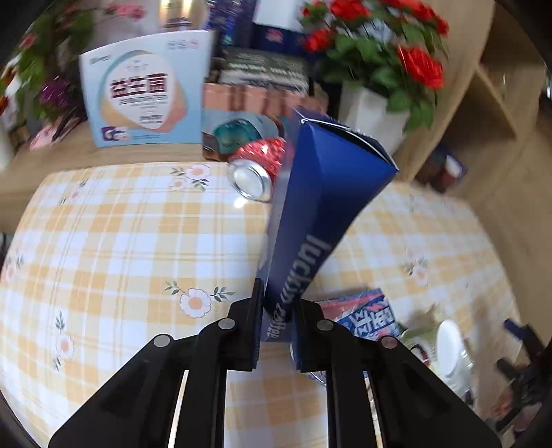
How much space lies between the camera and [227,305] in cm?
18.9

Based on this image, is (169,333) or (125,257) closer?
(169,333)

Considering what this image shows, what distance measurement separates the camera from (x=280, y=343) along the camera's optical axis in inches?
6.94

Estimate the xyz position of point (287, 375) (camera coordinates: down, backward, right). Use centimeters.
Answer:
(13.2, -15.8, 1.2)

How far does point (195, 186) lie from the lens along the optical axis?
27.4cm

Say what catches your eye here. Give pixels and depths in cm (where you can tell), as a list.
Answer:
- white-lidded cup [449,348]
- checked tablecloth [120,241]: 19.8 cm

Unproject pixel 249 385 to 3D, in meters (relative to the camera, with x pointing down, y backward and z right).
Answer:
(0.135, -0.146, -0.022)

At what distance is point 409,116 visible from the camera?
0.23 meters

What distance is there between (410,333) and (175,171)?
1.251 feet

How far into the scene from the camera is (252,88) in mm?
252

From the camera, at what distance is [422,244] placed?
30.8 centimetres

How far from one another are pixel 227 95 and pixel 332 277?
0.28 meters

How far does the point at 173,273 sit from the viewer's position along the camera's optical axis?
19.5 cm

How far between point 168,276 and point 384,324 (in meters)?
0.23

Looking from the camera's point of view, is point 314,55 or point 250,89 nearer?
point 250,89

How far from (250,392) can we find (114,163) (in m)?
0.43

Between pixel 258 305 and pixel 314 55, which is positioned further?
pixel 314 55

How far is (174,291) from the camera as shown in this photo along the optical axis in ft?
0.60
